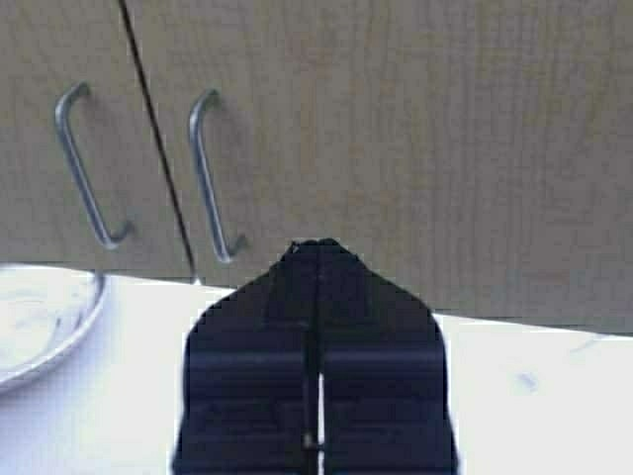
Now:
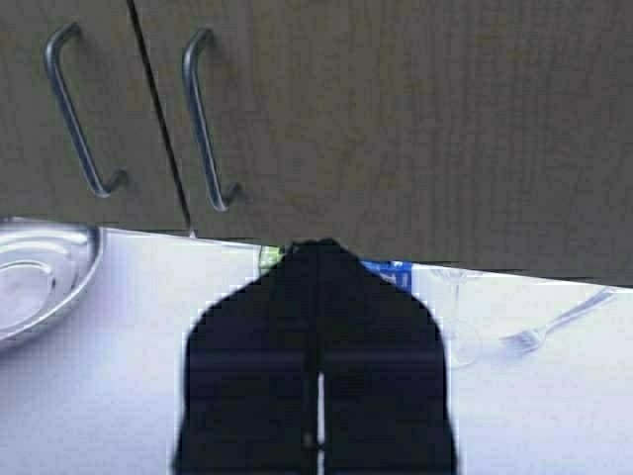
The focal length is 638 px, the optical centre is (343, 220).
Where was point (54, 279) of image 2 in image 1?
[60, 319]
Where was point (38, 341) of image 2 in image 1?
[44, 381]
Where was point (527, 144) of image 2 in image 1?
[526, 200]
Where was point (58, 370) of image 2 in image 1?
[64, 410]
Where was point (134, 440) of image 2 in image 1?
out of view
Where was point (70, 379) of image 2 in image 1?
[75, 419]
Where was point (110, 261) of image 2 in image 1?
[115, 299]
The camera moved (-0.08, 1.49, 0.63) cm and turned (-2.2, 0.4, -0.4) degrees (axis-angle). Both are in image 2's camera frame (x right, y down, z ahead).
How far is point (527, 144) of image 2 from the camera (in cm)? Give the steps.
In image 1: (526, 200)
Lens distortion: small
With the camera's turn undone = (526, 200) rotated by (2.2, -0.4, 0.4) degrees = (522, 177)
Shift in y = 177 - 144 = 33 px
Pixels from centre = 177 - 220 = -43 px
Depth = (focal length × move down - pixels from centre × move ahead) / shift = (638 × 1.49 - (-43) × 0.63) / 33 = (950.62 - (-27.09)) / 33 = 977.71 / 33 = 29.6 cm
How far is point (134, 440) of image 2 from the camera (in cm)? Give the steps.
In image 1: out of view, so can't triangulate
Depth ≈ 61.1 cm
